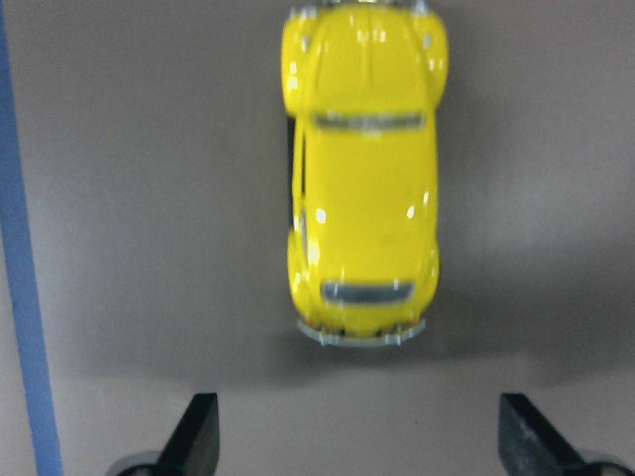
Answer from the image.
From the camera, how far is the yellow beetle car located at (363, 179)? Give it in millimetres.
~125 millimetres
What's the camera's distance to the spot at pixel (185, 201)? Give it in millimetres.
~160 millimetres
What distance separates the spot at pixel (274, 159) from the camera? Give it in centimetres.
~15.7 centimetres
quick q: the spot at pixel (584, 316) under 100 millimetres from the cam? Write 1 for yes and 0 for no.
0
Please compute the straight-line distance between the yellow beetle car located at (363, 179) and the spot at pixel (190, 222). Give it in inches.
~2.7 inches
